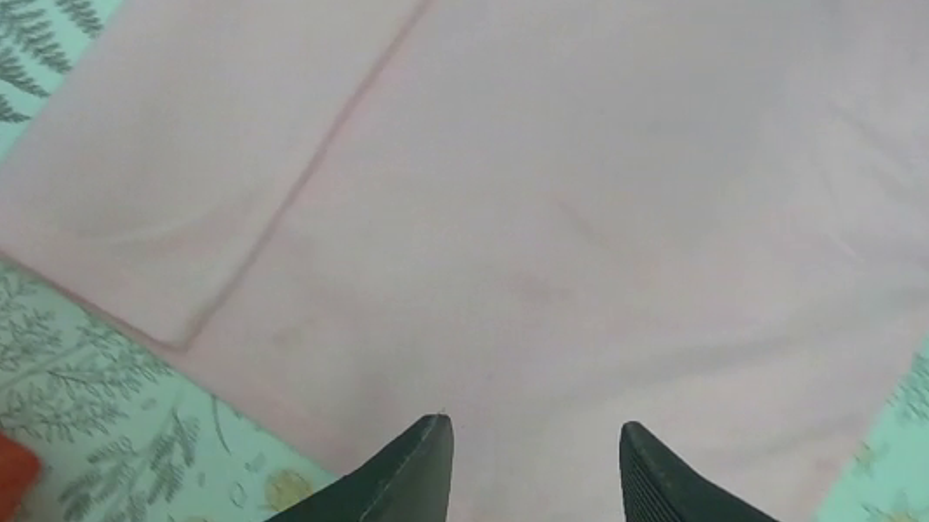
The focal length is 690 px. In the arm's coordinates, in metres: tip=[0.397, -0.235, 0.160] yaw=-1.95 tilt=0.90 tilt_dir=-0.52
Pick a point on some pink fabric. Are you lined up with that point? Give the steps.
Pink fabric: pixel (675, 180)
Going straight down, the gripper lands at: (474, 398)
Gap right in the picture ~ 0.088 m
Gap up in the picture ~ 0.095 m
Picture right, in the arm's axes = (cos(yaw), sin(yaw)) = (cos(-1.95), sin(-1.95)) = (-0.370, -0.929)
Picture up, in the arm's axes = (-sin(yaw), cos(yaw)) = (0.929, -0.370)
Move = gap right * picture right + gap up * picture up = 0.088 * (-0.370, -0.929) + 0.095 * (0.929, -0.370) = (0.056, -0.117) m
New position = tip + move = (0.397, -0.235) + (0.056, -0.117) = (0.453, -0.352) m
Length of the move = sqrt(0.056**2 + (-0.117)**2) = 0.130 m
Lined up (within 0.02 m)? 0.130 >= 0.02, so no
